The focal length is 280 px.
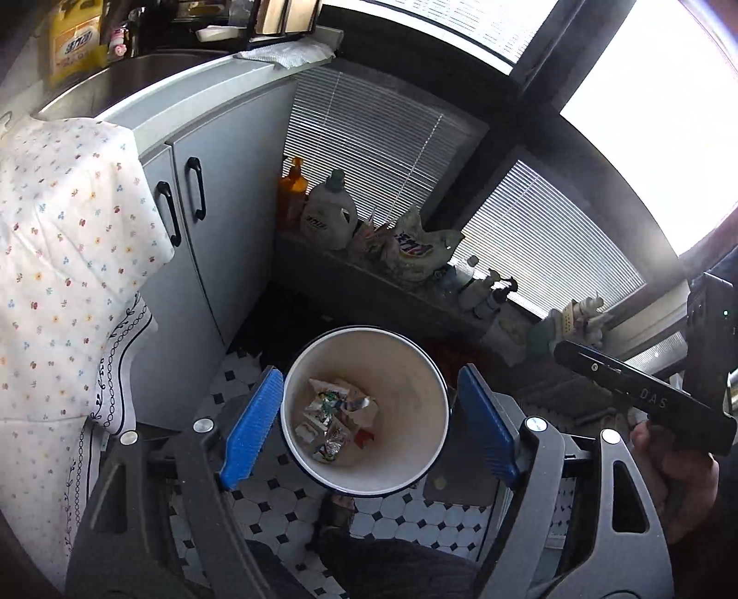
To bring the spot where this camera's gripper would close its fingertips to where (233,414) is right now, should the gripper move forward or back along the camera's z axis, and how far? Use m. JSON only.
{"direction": "back", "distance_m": 0.054}

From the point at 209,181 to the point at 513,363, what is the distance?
1105 mm

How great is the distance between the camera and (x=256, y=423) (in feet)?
0.27

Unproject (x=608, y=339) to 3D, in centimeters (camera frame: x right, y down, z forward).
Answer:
(90.6, 16.9, 77.6)

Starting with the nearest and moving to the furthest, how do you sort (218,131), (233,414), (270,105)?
(233,414)
(218,131)
(270,105)

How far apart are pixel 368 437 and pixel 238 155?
0.59 metres

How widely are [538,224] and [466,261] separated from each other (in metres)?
0.25

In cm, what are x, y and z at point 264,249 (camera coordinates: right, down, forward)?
(-31.7, -13.9, 82.4)

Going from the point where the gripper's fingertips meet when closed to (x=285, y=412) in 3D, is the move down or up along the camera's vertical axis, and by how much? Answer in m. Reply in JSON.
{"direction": "down", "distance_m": 0.114}

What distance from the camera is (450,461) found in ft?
3.33

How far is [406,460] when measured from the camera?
37.8 centimetres

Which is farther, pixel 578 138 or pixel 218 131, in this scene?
pixel 578 138

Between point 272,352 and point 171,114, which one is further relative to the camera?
point 272,352

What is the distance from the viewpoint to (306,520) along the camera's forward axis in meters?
0.73

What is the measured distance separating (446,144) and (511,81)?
23.8 centimetres

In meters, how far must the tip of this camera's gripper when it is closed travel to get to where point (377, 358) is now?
0.35

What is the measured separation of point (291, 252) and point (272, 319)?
1.064ft

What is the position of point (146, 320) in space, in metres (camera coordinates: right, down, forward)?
(-0.326, 0.037, 0.323)

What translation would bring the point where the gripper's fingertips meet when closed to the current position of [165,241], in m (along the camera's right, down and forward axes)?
(-0.244, -0.100, 0.142)

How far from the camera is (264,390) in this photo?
0.09m

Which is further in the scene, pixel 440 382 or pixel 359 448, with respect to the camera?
pixel 359 448

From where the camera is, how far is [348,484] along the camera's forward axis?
0.33 metres

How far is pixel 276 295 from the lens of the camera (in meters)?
1.13

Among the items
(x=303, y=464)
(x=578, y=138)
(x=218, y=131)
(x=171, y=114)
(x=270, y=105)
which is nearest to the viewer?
(x=171, y=114)

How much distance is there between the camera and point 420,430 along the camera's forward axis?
0.41 metres

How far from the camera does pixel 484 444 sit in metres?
0.08

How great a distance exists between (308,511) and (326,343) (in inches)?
31.11
